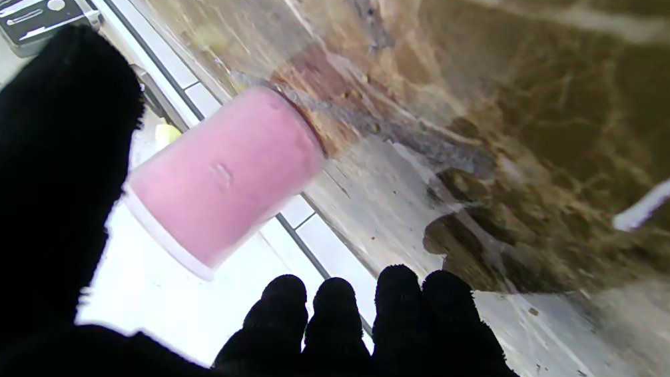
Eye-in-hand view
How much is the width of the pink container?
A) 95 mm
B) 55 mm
B
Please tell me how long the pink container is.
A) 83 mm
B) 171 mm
A
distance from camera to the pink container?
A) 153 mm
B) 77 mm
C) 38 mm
A
